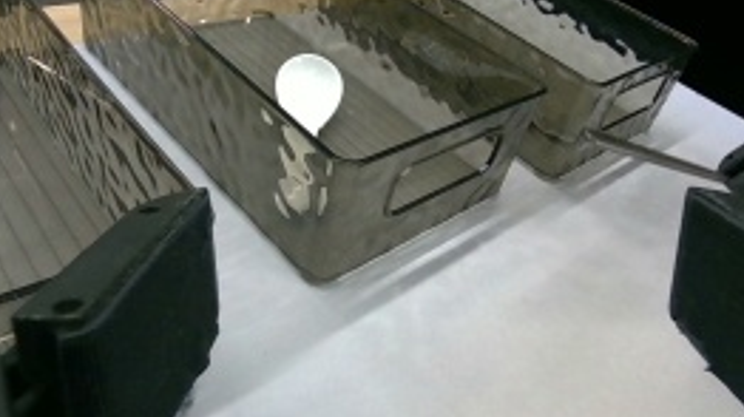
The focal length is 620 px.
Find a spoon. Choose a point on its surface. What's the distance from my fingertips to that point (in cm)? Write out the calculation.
Where the fingertips would meet: pixel (450, 220), depth ≈ 11.4 cm
Spoon: pixel (308, 75), depth ≈ 39.8 cm
Ahead = object depth − fingertip depth = 39.8 − 11.4 = 28.4 cm
Right of the fingertips ≈ -6.7 cm
Down from the fingertips ≈ -7.5 cm
Total distance = √(ahead² + right² + down²) = √(28.4² + (-6.7)² + (-7.5)²) = 30.1 cm
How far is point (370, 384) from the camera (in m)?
0.26
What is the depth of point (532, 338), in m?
0.30
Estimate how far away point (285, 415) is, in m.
0.24
